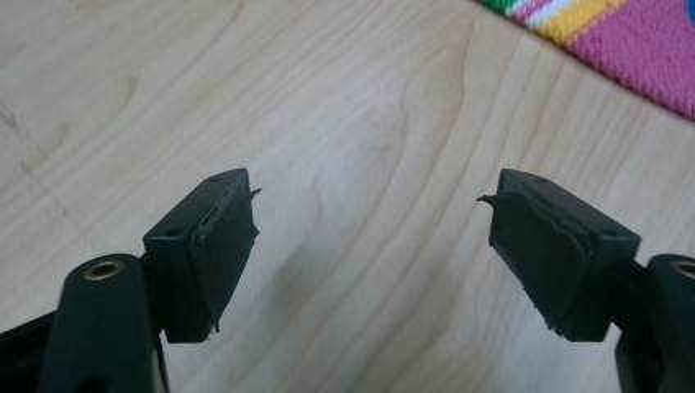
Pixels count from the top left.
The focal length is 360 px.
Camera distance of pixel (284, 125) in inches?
5.6 inches

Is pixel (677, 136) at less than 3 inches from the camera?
No

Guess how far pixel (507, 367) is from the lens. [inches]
4.2 inches

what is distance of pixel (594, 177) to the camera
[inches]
5.2 inches

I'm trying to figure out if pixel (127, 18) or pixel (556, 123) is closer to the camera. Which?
Pixel (556, 123)

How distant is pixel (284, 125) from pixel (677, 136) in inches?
6.1 inches

